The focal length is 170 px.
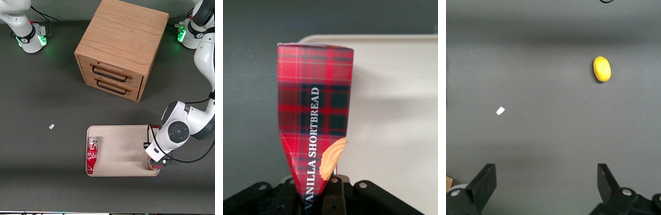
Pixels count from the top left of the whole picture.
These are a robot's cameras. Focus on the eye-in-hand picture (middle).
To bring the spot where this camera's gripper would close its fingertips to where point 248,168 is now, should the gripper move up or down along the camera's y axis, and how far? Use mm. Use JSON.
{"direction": "down", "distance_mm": 24}

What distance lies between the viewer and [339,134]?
0.299ft

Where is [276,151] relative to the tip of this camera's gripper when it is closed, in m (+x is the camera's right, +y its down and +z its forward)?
(-0.055, 0.002, 0.057)

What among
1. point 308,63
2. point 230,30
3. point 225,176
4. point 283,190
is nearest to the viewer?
point 308,63

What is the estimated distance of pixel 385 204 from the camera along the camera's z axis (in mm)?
90

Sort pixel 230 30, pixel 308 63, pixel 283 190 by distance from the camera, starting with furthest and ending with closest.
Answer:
pixel 230 30 > pixel 283 190 > pixel 308 63

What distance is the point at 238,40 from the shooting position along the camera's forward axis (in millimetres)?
200

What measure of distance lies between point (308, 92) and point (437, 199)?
0.26 m

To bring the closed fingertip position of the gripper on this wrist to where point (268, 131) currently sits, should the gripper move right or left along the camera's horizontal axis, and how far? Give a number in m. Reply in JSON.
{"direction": "left", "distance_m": 0.063}

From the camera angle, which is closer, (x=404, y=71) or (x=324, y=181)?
(x=324, y=181)

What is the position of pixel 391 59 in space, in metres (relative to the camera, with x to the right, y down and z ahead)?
(0.073, -0.058, 0.211)

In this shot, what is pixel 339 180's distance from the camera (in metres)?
0.12

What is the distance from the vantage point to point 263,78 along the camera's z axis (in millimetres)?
207

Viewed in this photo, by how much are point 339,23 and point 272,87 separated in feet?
0.36

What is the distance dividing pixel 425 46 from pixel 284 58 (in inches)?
7.61

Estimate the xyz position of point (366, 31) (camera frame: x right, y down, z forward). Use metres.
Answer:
(0.043, -0.090, 0.206)

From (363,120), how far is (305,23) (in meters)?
0.14

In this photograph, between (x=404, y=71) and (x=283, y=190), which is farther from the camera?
(x=404, y=71)

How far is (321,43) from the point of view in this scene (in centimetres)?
20.2

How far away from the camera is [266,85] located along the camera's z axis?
208 mm

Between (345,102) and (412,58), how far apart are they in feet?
0.54

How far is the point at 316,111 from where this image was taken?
0.09 meters

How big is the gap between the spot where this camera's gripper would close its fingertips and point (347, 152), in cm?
7.0

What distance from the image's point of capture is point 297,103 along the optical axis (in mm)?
88

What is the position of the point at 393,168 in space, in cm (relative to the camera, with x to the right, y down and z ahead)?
(8.3, 8.1, 22.9)

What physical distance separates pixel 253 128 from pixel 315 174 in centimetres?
15.0

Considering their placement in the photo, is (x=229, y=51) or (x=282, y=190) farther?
(x=229, y=51)
